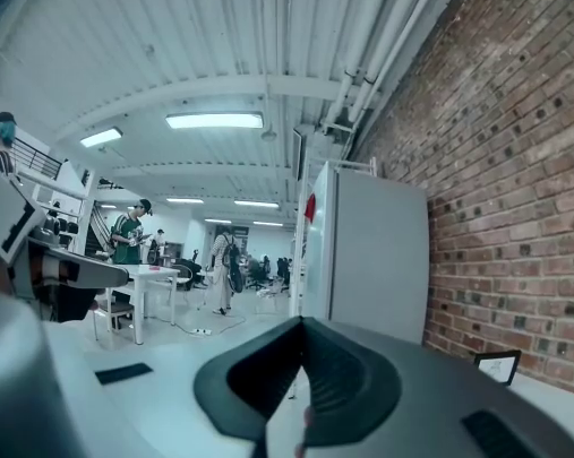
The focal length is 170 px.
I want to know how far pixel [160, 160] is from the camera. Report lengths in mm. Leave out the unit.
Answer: 3211
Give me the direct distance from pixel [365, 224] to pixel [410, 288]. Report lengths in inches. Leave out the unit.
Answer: 14.3
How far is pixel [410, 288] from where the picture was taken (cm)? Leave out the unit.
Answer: 61.5
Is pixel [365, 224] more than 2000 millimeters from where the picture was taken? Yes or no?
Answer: no
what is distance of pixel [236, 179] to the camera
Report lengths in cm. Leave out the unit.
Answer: 360.7
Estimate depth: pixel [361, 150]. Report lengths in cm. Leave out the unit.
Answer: 182.0
